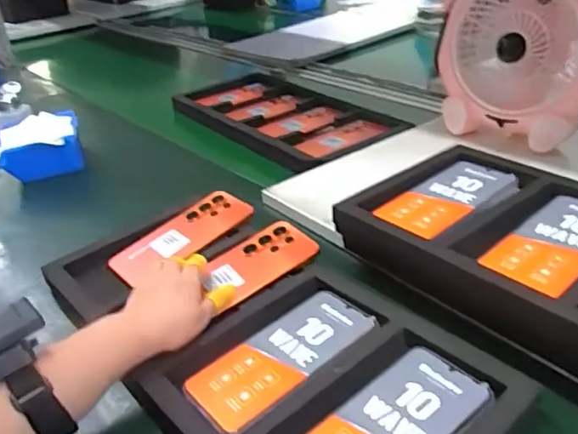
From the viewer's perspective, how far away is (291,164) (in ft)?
2.853

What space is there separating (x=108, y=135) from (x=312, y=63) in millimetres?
544

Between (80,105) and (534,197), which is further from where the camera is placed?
(80,105)

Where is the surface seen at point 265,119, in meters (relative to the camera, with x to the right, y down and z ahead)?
(-0.043, -0.181, 1.044)

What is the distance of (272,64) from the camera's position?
1390 millimetres

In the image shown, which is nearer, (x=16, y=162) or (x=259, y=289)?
(x=259, y=289)

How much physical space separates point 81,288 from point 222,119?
19.25 inches

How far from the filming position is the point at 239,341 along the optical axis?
1.710ft

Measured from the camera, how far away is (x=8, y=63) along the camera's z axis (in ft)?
5.177

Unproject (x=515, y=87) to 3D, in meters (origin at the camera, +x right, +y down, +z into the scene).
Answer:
(0.326, -0.187, 0.803)

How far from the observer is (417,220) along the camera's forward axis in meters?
0.565

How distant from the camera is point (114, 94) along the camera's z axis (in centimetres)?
154.8

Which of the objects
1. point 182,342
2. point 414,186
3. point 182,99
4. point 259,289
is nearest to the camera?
point 182,342

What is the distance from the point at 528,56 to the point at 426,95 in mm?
369

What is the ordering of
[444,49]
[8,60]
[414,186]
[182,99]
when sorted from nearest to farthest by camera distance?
[414,186] → [444,49] → [182,99] → [8,60]

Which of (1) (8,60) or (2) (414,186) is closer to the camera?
(2) (414,186)

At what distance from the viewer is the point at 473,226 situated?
54.3 cm

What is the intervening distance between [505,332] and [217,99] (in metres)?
0.827

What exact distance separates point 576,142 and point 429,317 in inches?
19.43

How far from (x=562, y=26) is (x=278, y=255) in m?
0.503

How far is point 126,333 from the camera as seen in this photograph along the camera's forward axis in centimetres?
47.5

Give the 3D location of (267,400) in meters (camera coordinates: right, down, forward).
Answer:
(-0.018, 0.149, 0.457)

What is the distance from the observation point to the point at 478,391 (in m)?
0.436
